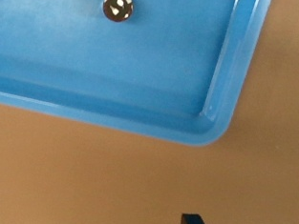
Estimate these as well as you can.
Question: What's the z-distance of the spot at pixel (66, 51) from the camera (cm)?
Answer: 42.3

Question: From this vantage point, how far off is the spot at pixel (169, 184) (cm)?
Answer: 49.1

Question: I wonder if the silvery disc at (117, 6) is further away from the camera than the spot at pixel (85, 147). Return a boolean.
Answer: False

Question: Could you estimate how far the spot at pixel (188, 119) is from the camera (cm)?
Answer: 45.5

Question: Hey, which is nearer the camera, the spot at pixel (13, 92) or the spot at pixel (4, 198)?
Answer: spot at pixel (13, 92)

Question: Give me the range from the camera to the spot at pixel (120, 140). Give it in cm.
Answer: 46.5

